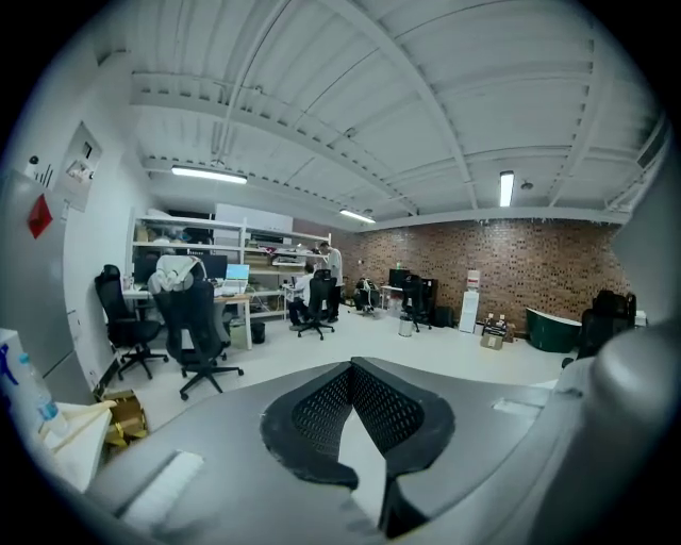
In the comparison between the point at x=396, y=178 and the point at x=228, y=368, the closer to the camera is the point at x=228, y=368.
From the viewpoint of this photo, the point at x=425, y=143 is 157 centimeters away.
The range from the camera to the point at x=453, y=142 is 126 centimeters.
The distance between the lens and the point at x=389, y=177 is 253 centimeters.
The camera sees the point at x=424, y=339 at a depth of 255 centimeters.
